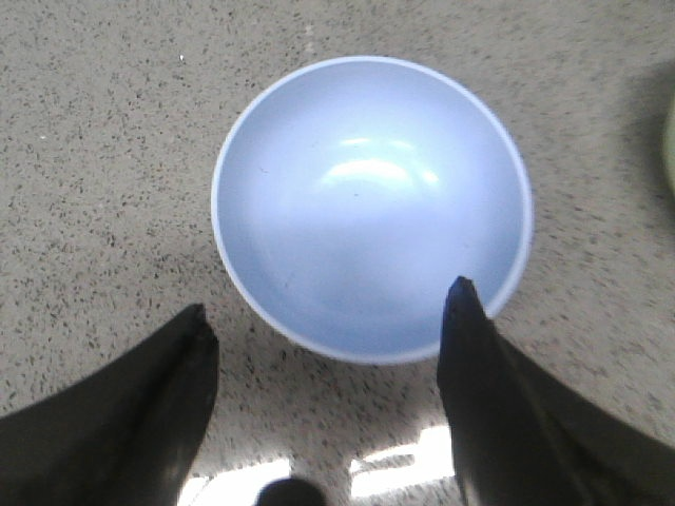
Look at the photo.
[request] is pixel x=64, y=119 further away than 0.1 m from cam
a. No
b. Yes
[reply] b.
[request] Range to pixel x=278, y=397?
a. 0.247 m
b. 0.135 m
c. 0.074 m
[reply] a.
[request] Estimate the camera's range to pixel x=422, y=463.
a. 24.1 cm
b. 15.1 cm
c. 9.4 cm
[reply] a.
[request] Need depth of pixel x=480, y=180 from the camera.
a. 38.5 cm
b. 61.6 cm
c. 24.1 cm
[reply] c.
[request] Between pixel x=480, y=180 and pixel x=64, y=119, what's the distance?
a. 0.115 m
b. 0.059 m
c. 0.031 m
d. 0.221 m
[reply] d.
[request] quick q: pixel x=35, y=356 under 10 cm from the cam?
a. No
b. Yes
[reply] a.
